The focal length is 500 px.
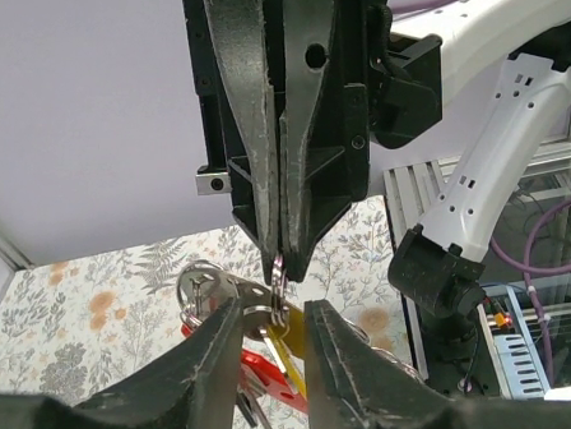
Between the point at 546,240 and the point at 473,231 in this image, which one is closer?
the point at 473,231

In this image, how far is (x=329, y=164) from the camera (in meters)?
0.197

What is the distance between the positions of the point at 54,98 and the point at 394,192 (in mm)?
545

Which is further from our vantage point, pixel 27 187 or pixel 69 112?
pixel 27 187

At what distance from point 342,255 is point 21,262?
656 millimetres

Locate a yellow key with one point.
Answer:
(282, 347)

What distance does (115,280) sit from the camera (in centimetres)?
83.9

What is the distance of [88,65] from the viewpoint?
0.727 metres

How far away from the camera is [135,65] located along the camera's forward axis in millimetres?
726

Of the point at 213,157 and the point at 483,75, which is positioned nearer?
the point at 213,157

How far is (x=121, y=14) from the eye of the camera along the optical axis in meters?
0.679

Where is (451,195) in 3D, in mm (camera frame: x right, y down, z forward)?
(165, -18, 495)

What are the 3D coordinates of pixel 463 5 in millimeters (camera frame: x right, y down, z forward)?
(128, -149, 364)

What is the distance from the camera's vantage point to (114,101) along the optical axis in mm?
763

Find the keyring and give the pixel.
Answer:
(275, 295)

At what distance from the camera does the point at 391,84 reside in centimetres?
29.9

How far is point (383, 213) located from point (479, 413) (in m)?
0.748

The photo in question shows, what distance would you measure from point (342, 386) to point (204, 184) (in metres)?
0.161

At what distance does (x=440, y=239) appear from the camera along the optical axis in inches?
19.34
